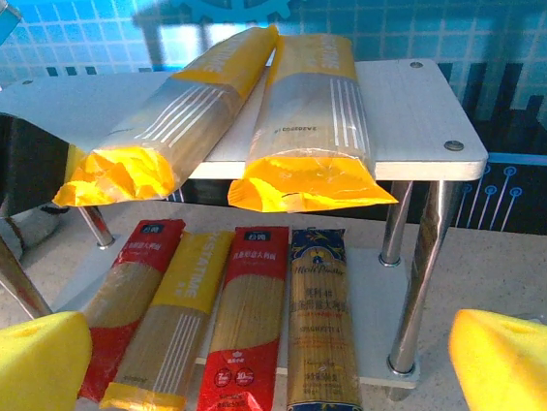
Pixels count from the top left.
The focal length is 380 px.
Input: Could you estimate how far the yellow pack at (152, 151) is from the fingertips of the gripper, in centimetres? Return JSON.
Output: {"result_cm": 16.2}
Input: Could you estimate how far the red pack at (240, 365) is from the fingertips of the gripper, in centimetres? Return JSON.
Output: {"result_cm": 35.6}
